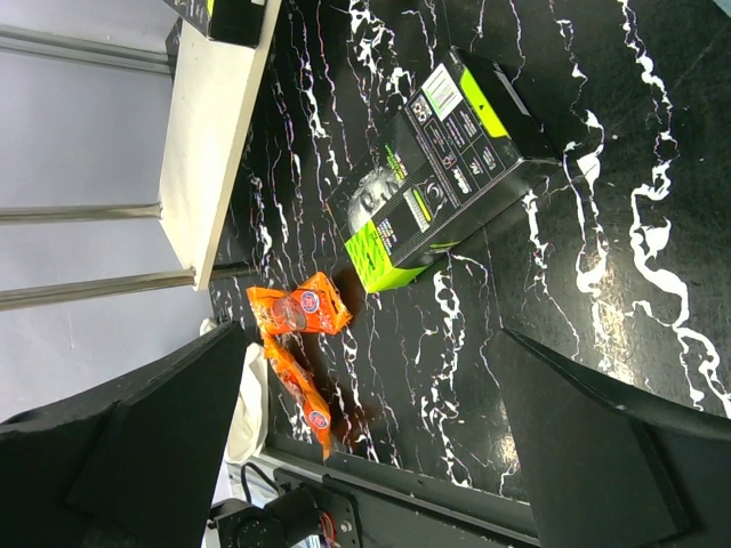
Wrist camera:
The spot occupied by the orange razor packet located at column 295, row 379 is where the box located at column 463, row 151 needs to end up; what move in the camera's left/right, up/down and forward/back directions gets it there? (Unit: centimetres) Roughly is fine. left by 16 centimetres / down by 22 centimetres / forward by 27 centimetres
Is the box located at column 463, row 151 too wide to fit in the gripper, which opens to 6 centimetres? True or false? true
